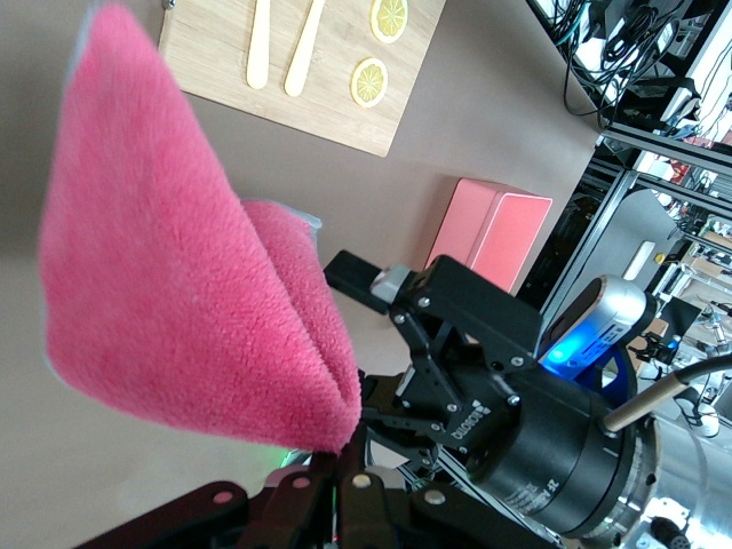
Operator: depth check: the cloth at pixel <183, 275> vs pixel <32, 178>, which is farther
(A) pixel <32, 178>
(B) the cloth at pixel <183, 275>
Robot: (A) pixel <32, 178>
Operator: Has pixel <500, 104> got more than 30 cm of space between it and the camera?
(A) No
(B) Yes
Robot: (B) Yes
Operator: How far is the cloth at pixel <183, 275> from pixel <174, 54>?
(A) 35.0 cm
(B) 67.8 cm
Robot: (A) 35.0 cm
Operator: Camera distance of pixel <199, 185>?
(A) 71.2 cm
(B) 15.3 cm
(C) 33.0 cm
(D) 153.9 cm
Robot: (B) 15.3 cm
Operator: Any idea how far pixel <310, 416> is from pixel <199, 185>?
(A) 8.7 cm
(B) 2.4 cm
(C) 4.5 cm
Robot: (A) 8.7 cm
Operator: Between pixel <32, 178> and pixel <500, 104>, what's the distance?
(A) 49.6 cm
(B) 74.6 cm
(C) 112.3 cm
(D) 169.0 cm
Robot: (B) 74.6 cm
